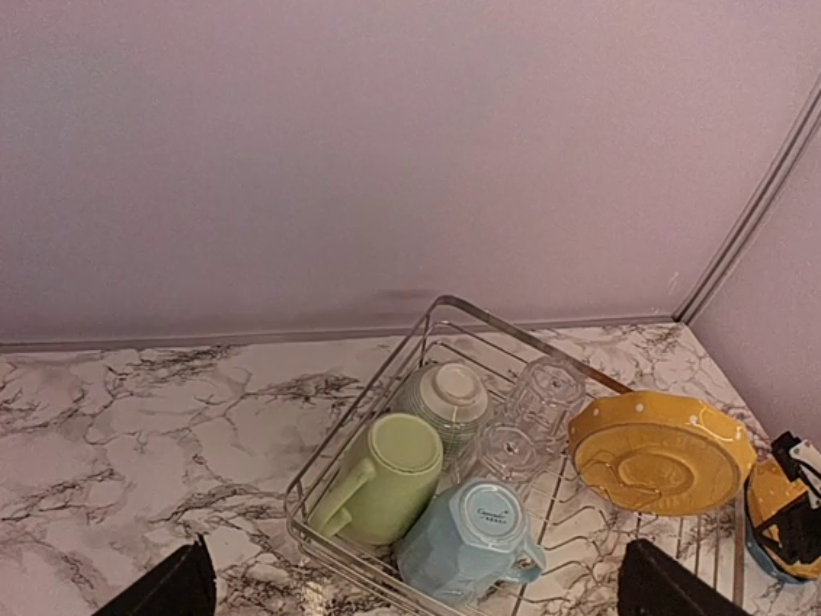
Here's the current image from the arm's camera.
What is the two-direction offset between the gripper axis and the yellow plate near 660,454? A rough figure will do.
Right: 9 in, down: 7 in.

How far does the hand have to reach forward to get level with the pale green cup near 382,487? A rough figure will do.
8 in.

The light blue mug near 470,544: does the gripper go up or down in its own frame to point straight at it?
Down.

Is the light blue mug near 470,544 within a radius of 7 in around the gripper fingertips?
No.

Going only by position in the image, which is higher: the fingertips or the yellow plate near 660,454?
The yellow plate near 660,454.

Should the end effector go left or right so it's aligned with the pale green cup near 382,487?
Left.

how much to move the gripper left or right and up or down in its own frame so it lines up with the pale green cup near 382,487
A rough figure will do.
Left: 1 in, down: 7 in.

